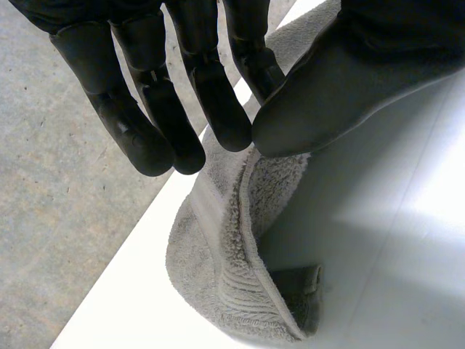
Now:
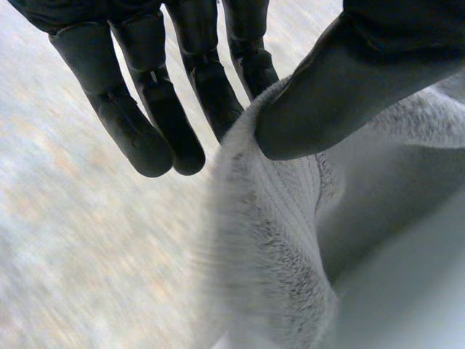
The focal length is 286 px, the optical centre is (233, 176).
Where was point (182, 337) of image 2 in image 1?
[82, 249]
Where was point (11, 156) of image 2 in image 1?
out of view
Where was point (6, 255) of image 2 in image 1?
out of view
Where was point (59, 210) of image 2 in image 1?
out of view
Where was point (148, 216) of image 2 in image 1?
[9, 151]
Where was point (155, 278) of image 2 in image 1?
[39, 207]
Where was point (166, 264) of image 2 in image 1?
[45, 193]
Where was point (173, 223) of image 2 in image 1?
[40, 153]
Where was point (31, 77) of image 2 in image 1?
out of view
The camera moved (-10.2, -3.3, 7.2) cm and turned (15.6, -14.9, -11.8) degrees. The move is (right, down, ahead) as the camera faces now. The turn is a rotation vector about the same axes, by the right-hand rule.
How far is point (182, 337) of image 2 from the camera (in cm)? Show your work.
In image 1: (82, 249)
Lens distortion: small
Corrected for the turn = (82, 249) rotated by (-15.6, 14.9, 11.8) degrees = (139, 301)
Parallax in x = 139 - 182 = -43 px
Pixels from centre = 139 - 233 = -94 px
Depth = (focal length * move right - pixels from centre * move ahead) / parallax = (286 * (-10.2) - (-94) * 7.2) / (-43) = (-2917.2 - (-676.8)) / (-43) = -2240.4 / (-43) = 52.1 cm
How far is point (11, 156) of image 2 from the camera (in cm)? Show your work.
In image 1: out of view, so can't triangulate
Estimated depth: about 48.8 cm
